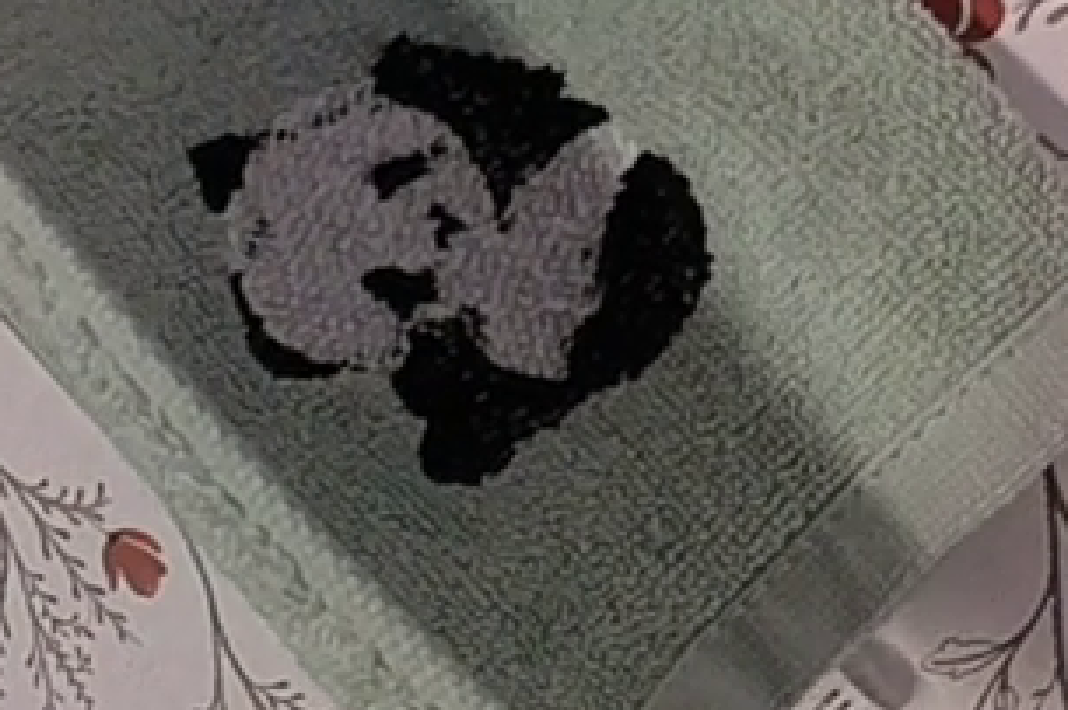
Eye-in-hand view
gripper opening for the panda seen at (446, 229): 5.5 centimetres
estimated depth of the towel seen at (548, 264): 14.7 centimetres
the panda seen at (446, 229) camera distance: 14.8 centimetres
